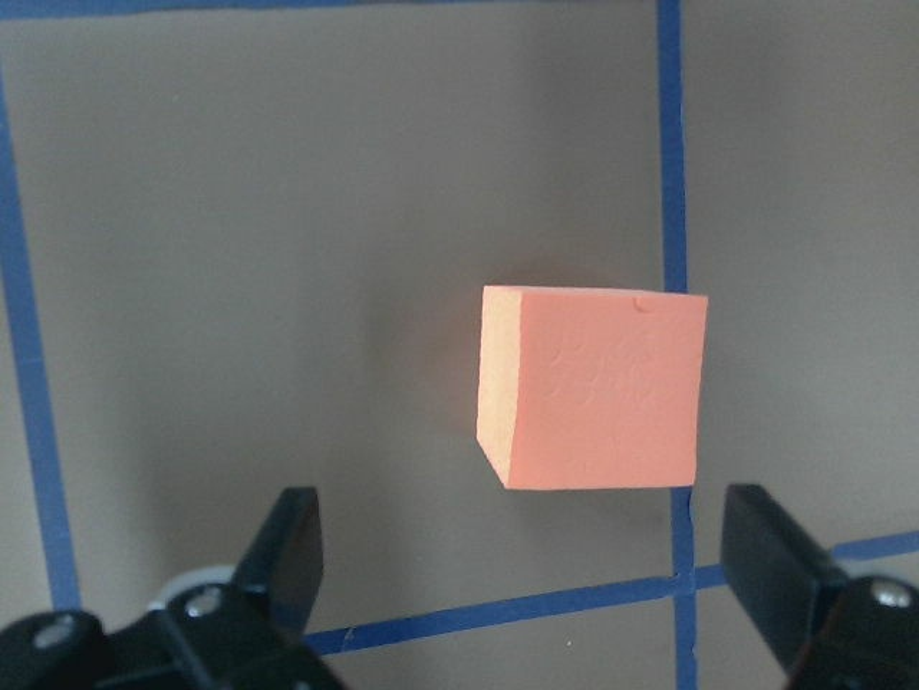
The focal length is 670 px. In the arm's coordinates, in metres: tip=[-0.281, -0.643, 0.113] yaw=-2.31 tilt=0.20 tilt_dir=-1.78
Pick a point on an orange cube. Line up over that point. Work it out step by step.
Orange cube: at (592, 370)
Where the gripper would land: (460, 414)
Error right in the image ~ 0.033 m
Error up in the image ~ 0.025 m
Image right, in the arm's axes = (cos(yaw), sin(yaw)) = (cos(-2.31), sin(-2.31)) = (-0.674, -0.739)
Image up, in the arm's axes = (-sin(yaw), cos(yaw)) = (0.739, -0.674)
Move = error right * image right + error up * image up = 0.033 * (-0.674, -0.739) + 0.025 * (0.739, -0.674) = (-0.004, -0.041) m
Target = tip + move = (-0.281, -0.643) + (-0.004, -0.041) = (-0.285, -0.684) m
Distance to move = sqrt((-0.004)**2 + (-0.041)**2) = 0.041 m
Lined up to begin with (within 0.02 m)? 0.041 >= 0.02, so no
